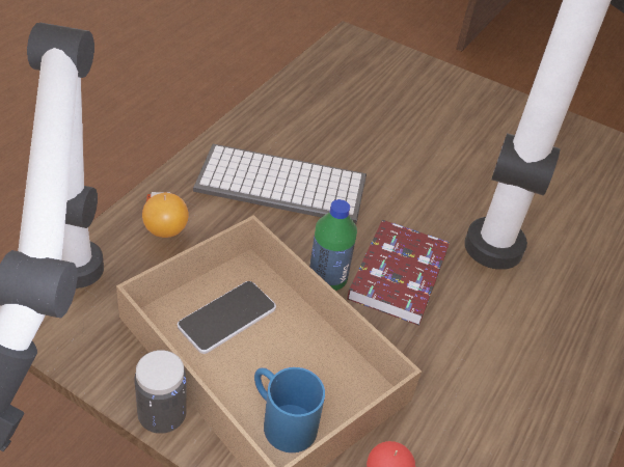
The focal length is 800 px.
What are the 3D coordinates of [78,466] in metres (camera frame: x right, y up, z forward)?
(-0.597, -0.596, 2.039)

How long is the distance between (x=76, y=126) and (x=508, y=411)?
743mm

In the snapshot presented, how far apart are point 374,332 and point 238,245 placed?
0.290m

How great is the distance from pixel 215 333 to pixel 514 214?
20.52 inches

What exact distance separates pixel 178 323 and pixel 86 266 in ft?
0.576

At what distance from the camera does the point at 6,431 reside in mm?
867

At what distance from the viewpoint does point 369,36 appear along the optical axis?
1876 mm

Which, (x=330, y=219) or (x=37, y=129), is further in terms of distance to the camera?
(x=330, y=219)

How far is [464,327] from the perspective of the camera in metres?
1.292

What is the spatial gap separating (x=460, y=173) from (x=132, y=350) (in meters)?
0.726

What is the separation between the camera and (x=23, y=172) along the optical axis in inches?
109.12

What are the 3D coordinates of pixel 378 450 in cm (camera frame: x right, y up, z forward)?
(8.7, -28.5, 106.2)

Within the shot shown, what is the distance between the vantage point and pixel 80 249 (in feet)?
4.020

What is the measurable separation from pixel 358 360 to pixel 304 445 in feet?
0.579

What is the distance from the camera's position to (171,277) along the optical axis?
1.253m

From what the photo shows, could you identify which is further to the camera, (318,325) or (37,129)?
(318,325)

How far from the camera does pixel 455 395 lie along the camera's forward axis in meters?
1.199

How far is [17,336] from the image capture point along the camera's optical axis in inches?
33.47

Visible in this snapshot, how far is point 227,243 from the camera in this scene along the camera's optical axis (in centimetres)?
130.1

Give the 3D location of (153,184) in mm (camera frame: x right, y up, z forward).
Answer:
(-290, 90, 1450)
